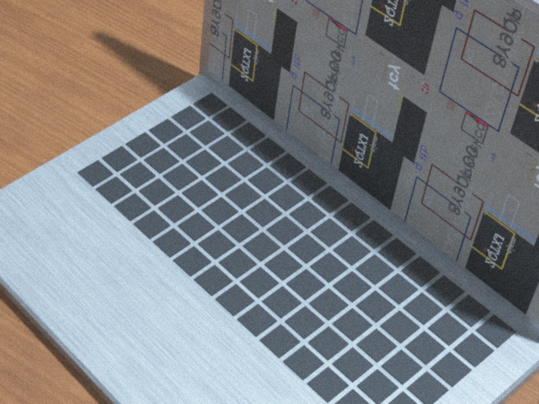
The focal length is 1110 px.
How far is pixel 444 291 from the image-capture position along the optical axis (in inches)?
25.30

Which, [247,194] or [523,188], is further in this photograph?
[247,194]

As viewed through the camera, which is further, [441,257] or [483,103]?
[441,257]

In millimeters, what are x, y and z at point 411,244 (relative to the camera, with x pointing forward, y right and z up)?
(667, 85, -25)

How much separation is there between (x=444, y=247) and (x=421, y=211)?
25mm

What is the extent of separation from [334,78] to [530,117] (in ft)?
0.461

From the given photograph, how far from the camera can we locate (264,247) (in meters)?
0.662

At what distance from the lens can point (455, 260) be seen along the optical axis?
650mm

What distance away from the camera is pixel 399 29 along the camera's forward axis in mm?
603

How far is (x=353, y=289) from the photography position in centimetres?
64.3

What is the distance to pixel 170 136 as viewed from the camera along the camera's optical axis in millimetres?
723

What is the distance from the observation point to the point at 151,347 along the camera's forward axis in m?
0.615

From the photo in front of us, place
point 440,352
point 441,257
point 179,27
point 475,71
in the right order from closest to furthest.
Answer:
point 475,71 → point 440,352 → point 441,257 → point 179,27

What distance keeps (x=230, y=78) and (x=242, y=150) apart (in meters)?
0.055

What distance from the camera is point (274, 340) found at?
61.8cm

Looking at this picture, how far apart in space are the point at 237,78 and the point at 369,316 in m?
0.195

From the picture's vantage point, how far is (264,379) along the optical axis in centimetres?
60.2

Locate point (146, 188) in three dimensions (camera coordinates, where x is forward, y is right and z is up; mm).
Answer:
(692, -77, 9)

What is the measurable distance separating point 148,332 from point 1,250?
0.354 ft

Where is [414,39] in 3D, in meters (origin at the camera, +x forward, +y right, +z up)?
(0.597, 0.078, 0.087)

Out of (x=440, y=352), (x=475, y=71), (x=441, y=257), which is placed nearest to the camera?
(x=475, y=71)

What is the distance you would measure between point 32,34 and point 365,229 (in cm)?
30.1
